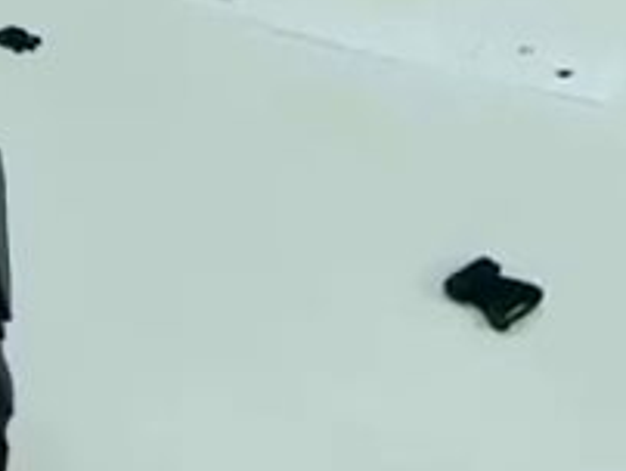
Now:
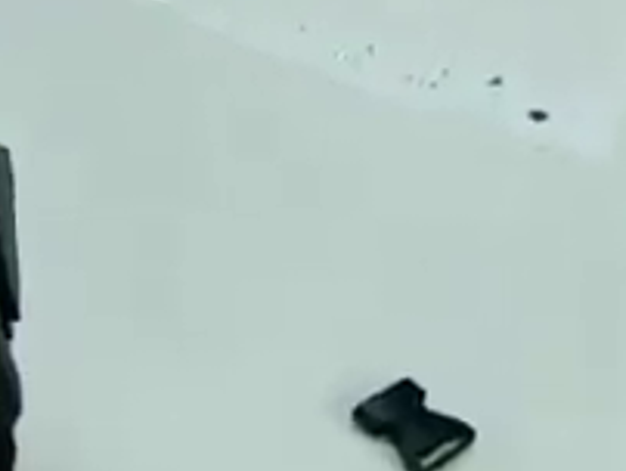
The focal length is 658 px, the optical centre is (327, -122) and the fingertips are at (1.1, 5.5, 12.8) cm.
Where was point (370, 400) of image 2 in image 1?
[453, 276]
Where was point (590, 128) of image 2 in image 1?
[611, 75]
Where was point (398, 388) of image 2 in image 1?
[476, 265]
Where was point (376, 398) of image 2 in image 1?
[458, 274]
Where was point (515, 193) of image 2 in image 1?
[548, 134]
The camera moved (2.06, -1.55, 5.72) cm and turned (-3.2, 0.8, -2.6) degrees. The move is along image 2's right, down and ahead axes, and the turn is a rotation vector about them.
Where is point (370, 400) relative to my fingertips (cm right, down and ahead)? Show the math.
Same point in image 1: (453, 276)
Lens distortion: too large to triangulate
Estimated depth ≈ 13.3 cm
Right of the camera ≈ 1.1 cm
Down from the camera ≈ 13.8 cm
Offset = (right, down, depth) - fingertips = (1.1, 13.8, 13.3) - (1.1, 5.5, 12.8) = (0.0, 8.3, 0.5) cm
Would the fingertips close on that exact spot? no
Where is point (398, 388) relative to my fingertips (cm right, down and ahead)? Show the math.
Same point in image 1: (476, 265)
Lens distortion: too large to triangulate
Estimated depth ≈ 13.6 cm
Right of the camera ≈ 1.9 cm
Down from the camera ≈ 13.7 cm
Offset = (right, down, depth) - fingertips = (1.9, 13.7, 13.6) - (1.1, 5.5, 12.8) = (0.8, 8.2, 0.8) cm
Would the fingertips close on that exact spot? no
